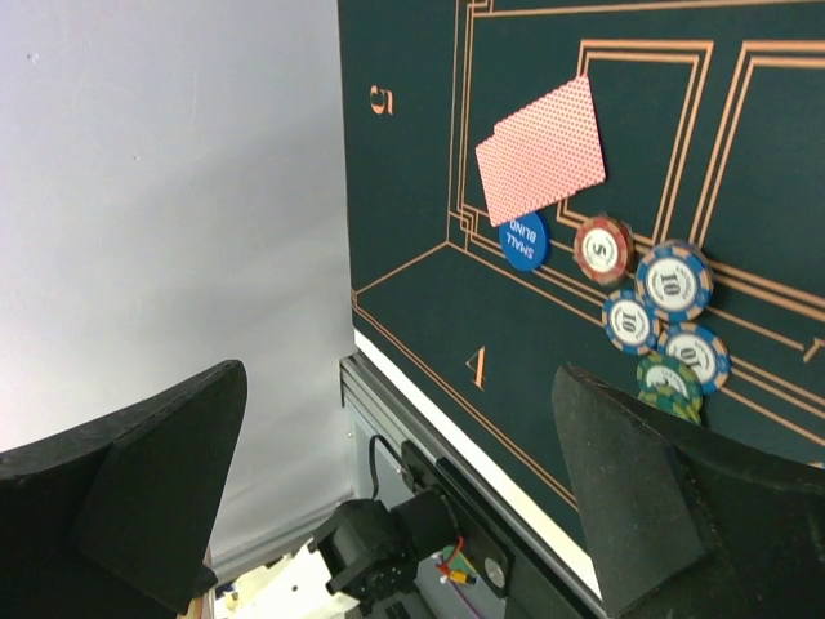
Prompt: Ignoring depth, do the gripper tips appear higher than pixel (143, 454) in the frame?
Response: yes

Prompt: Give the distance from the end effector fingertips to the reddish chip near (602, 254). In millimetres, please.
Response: 203 mm

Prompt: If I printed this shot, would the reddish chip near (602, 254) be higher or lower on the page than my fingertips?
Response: higher

